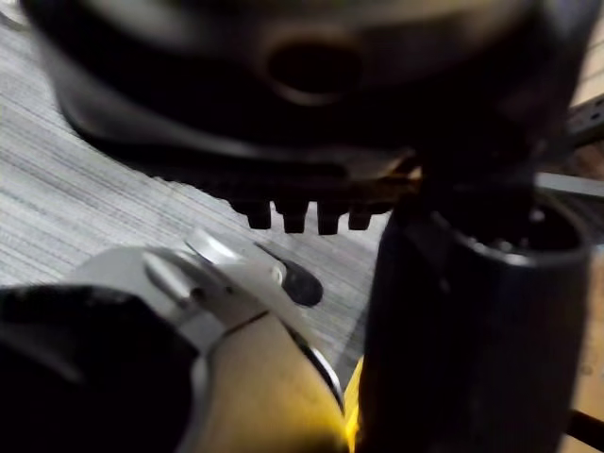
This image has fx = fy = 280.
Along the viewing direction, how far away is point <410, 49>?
0.040 meters or so.
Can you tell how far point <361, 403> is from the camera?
Around 0.071 meters.
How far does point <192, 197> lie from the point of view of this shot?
Depth: 0.579 meters.
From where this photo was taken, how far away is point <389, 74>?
The camera is 0.043 meters from point <389, 74>.
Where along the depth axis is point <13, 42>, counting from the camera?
Roughly 0.516 meters from the viewpoint.
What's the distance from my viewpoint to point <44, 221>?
Point <44, 221> sits about 0.526 meters away.
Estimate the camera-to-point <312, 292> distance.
Looks like 0.616 meters.
